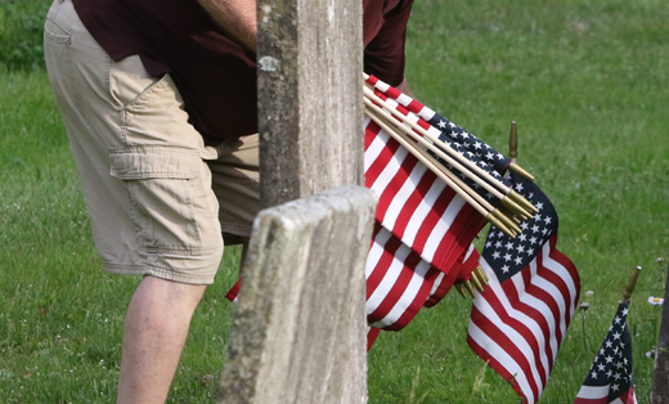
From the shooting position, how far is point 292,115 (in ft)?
16.0

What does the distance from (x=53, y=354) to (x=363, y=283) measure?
449 centimetres

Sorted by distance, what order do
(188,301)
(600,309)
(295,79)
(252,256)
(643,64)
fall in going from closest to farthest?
(252,256)
(295,79)
(188,301)
(600,309)
(643,64)

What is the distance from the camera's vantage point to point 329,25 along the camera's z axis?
198 inches

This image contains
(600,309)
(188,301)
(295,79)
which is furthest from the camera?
(600,309)

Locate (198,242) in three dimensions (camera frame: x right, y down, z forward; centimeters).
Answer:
(-35, 10, 711)

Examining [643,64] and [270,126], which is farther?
[643,64]

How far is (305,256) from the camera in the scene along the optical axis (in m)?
4.00

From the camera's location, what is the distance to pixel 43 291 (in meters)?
10.1

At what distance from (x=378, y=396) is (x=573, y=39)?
1209 cm

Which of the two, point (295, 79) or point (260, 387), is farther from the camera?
point (295, 79)

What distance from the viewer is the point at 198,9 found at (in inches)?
276

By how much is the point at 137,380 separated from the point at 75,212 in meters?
5.05

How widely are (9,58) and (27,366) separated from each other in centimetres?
761

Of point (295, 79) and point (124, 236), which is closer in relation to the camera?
point (295, 79)

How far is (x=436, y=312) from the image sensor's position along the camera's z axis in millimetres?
10191

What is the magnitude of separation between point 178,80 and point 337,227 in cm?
315

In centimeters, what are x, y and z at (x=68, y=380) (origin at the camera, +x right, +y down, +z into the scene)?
(-83, 56, 864)

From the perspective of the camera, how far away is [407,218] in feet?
23.6

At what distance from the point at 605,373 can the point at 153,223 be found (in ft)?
4.38

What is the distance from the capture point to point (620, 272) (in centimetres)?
1109

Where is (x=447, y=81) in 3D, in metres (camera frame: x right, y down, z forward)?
(0.72, -0.77, 17.44)

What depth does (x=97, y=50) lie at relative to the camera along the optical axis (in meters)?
7.10
